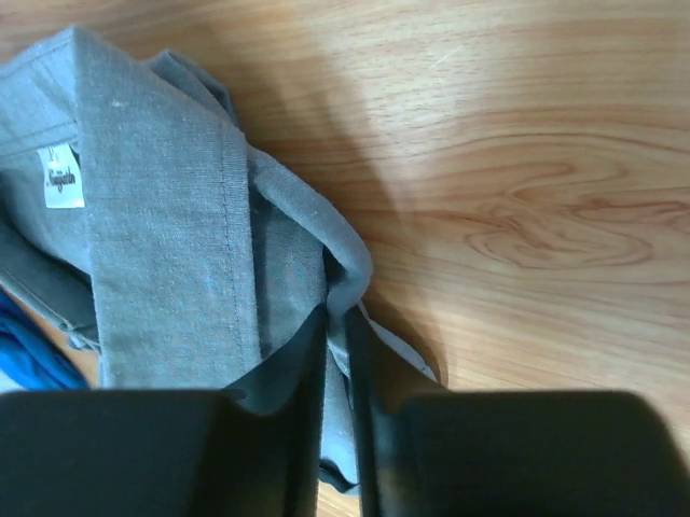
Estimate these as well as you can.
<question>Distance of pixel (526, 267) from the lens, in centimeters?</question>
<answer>12.2 cm</answer>
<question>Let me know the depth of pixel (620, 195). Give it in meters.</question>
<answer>0.098 m</answer>
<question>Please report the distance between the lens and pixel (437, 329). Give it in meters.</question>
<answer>0.156 m</answer>
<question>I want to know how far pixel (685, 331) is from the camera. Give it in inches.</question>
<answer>4.3 in</answer>
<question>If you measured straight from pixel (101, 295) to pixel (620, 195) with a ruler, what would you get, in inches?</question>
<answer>5.9 in</answer>
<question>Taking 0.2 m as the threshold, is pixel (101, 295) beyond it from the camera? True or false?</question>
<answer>false</answer>
